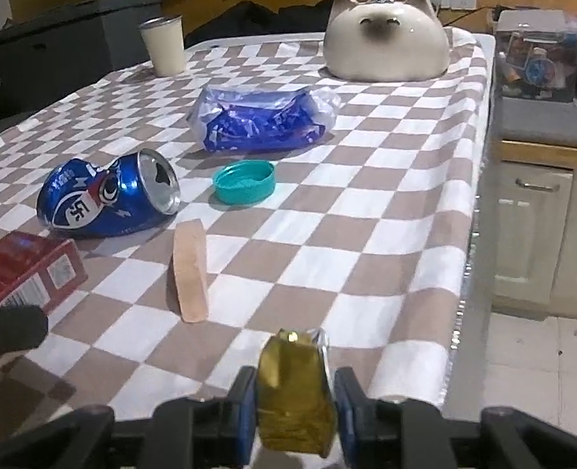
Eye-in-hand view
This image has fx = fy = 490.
I'd like to know the distance between the surface at x=234, y=15 and the surface at x=156, y=96. Give it in inches. about 30.7in
Can you tell if the surface at x=156, y=96 is closer to the camera than the surface at x=234, y=15? Return a boolean. true
What's the range from the camera to the surface at x=461, y=312? Give it in inches. about 9.4in
Let me know whether the surface at x=222, y=34 is farther from the camera than 28in. Return a boolean. true
Depth to the surface at x=555, y=239, please. Give it in inches. about 42.6in
When you look at this picture and think about how far things are from the camera, which would you say is nearer, the surface at x=123, y=193 or the surface at x=416, y=108? the surface at x=123, y=193
